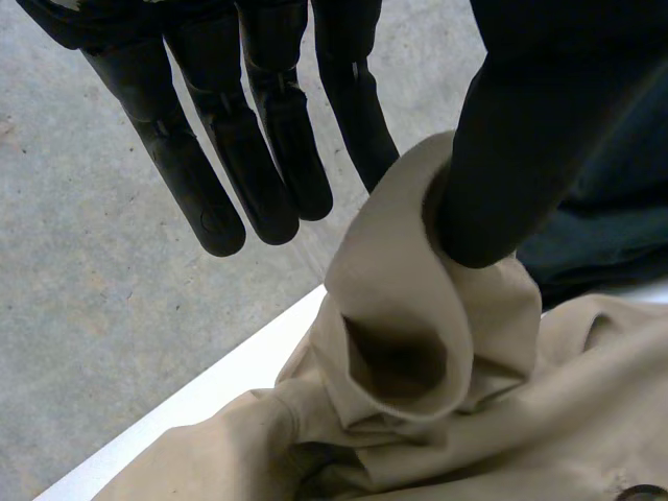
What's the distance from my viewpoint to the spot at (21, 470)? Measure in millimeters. 520 millimeters
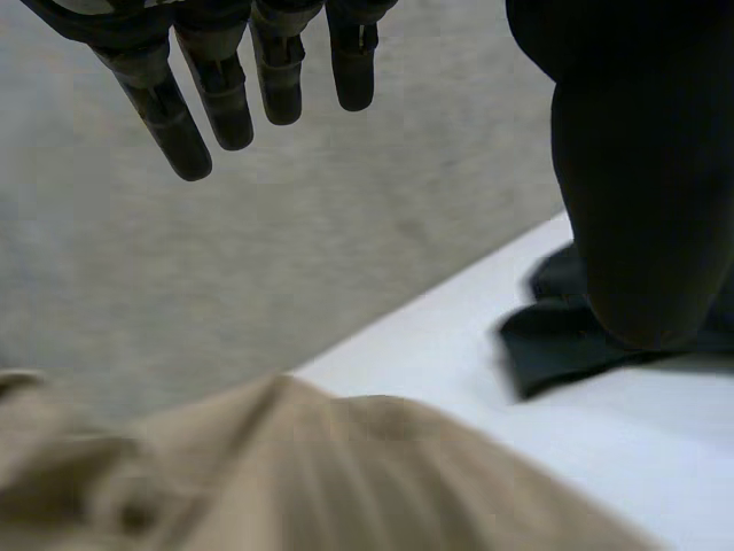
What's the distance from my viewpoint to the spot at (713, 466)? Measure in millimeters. 237 millimeters
